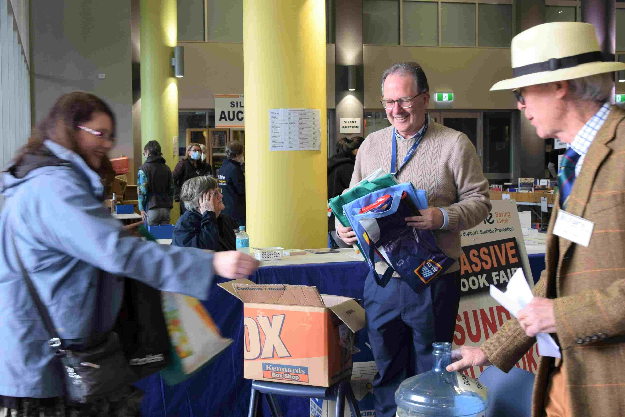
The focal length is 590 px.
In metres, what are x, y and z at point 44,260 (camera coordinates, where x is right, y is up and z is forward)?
(-0.65, -0.13, 1.43)

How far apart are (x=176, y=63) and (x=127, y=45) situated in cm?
292

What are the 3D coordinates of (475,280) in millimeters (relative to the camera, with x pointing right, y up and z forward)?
(909, -402, 3271)

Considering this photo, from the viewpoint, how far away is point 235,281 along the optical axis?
8.69 ft

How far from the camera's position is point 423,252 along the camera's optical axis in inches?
84.9

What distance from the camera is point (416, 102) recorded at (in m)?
2.26

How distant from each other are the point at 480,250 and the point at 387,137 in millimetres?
1214

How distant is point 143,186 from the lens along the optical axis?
7777mm

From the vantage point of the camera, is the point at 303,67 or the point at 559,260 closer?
the point at 559,260

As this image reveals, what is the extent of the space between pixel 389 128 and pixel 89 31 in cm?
1227

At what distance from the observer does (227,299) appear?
3.11 metres

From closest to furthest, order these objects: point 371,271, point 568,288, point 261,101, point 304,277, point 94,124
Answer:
1. point 568,288
2. point 94,124
3. point 371,271
4. point 304,277
5. point 261,101

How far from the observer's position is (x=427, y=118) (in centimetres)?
240

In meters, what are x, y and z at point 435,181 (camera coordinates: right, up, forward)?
(0.48, 0.11, 2.28)

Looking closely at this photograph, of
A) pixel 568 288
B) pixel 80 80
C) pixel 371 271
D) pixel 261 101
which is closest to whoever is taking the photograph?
pixel 568 288

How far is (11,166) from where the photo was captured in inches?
58.8

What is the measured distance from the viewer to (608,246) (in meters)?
1.19

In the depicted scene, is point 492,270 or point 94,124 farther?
point 492,270

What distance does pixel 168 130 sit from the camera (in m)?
11.1

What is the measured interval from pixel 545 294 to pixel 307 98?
3.03 m

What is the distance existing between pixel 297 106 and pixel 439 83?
10208 millimetres

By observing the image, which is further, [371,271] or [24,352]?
[371,271]

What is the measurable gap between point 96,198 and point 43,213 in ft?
0.43
